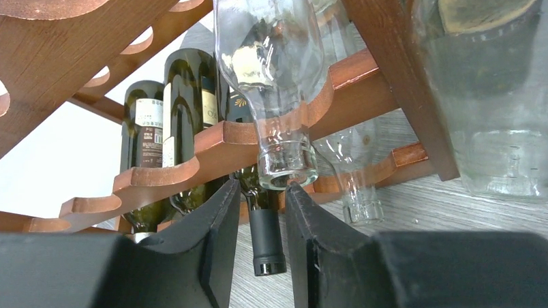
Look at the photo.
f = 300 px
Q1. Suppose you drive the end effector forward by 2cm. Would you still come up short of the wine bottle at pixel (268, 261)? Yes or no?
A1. no

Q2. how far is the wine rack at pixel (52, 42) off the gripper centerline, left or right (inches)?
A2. 2.9in left

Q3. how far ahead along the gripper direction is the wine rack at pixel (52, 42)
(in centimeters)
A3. 1.6cm

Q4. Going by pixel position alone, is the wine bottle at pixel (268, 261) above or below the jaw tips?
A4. below

